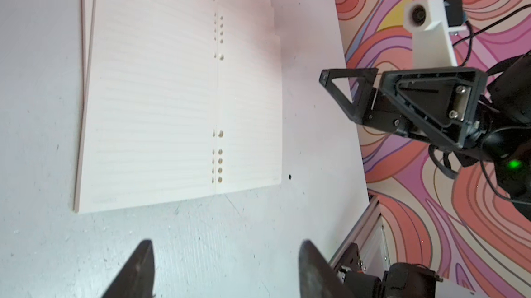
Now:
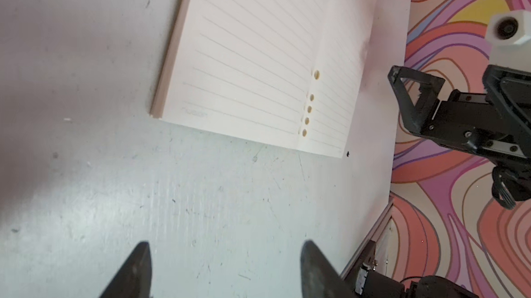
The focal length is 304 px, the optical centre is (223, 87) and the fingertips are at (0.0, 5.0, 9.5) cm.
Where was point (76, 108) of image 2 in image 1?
[20, 224]
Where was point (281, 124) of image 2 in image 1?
[190, 182]
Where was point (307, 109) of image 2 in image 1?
[218, 161]
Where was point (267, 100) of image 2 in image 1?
[172, 170]
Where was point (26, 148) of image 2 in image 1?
out of view
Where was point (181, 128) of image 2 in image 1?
[98, 212]
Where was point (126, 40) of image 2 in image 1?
[46, 174]
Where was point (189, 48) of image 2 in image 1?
[93, 161]
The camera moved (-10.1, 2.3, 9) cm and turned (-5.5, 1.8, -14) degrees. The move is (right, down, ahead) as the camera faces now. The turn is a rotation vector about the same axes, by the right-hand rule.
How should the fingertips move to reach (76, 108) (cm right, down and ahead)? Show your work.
Match in image 1: (20, 224)
Lens distortion: small
With the camera's turn undone = (20, 224) rotated by (5.5, -1.8, 14) degrees = (-11, 140)
Shift in x = -11 − 76 = -87 px
Pixels from centre = -11 − 223 = -234 px
Depth = (focal length × move right − pixels from centre × move ahead) / shift = (304 × (-10.1) − (-234) × 9) / (-87) = (-3070.4 − (-2106)) / (-87) = -964.4 / (-87) = 11.1 cm
Right of the camera = (x − centre x) × depth / focal length = (76 − 223) × 11.1 / 304 = -5.4 cm
Down from the camera = (y − centre y) × depth / focal length = (108 − 87) × 11.1 / 304 = 0.8 cm
Offset = (right, down, depth) − fingertips = (-5.4, 0.8, 11.1) − (0.0, 5.0, 9.5) = (-5.4, -4.2, 1.6) cm
If I closed now, would that point be between the fingertips? no
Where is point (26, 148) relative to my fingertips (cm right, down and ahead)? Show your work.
Match in image 1: out of view, so can't triangulate
Depth by eye ≈ 10.1 cm
Right of the camera = (x − centre x) × depth / focal length = (26 − 223) × 10.1 / 304 = -6.5 cm
Down from the camera = (y − centre y) × depth / focal length = (148 − 87) × 10.1 / 304 = 2.0 cm
Offset = (right, down, depth) − fingertips = (-6.5, 2.0, 10.1) − (0.0, 5.0, 9.5) = (-6.5, -3.0, 0.6) cm
If I closed now, would that point be between the fingertips? no
